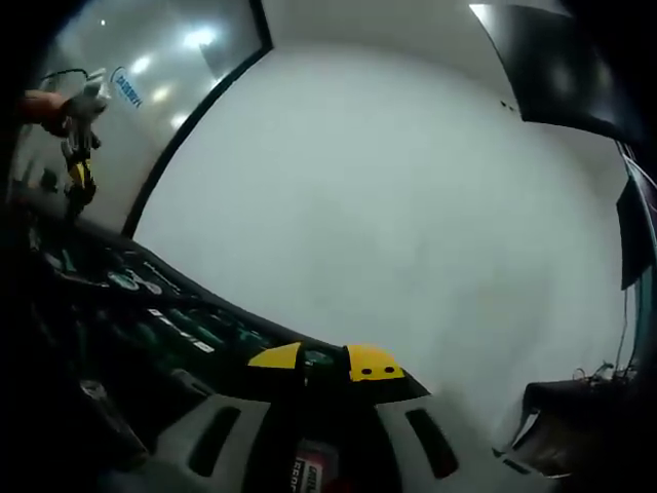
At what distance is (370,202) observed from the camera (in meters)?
0.699

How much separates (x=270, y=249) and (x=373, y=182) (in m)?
0.412

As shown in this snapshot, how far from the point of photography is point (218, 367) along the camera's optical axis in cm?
16.3

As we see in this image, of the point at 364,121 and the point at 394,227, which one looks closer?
the point at 394,227

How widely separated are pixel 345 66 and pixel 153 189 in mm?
1225

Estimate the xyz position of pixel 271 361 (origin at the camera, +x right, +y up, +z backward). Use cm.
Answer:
(-2.4, -5.1, -8.4)

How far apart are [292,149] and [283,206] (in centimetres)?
25.0

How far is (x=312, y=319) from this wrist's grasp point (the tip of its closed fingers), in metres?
0.521

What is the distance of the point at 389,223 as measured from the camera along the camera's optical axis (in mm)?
677

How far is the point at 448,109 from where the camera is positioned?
0.810 meters

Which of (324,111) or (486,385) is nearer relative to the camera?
(486,385)

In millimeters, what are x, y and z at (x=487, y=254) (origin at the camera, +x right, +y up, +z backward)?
(574, -30, -623)

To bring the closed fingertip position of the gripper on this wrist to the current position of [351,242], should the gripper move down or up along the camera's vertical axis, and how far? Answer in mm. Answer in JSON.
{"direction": "up", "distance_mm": 65}

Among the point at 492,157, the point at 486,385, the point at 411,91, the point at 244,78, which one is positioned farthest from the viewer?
the point at 244,78

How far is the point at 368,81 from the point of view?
2.865ft

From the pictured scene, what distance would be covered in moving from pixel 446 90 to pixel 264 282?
133.4cm

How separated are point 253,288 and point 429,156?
2.647 ft

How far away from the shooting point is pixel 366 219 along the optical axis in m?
0.686

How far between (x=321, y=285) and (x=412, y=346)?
0.342m

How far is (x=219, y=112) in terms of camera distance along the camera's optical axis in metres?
0.887

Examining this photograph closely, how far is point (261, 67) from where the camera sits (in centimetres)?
98.8

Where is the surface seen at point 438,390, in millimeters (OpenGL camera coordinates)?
(367, -475, -524)

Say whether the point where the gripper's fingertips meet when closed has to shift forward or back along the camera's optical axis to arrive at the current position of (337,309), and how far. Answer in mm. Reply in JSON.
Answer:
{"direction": "forward", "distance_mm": 495}

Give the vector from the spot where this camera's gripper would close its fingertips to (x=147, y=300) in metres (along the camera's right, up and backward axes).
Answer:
(-0.249, -0.017, -0.081)

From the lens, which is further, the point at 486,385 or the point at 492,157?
the point at 492,157

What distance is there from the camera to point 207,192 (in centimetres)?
75.6

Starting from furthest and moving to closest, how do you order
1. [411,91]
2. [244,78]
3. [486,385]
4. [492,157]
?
[244,78]
[411,91]
[492,157]
[486,385]
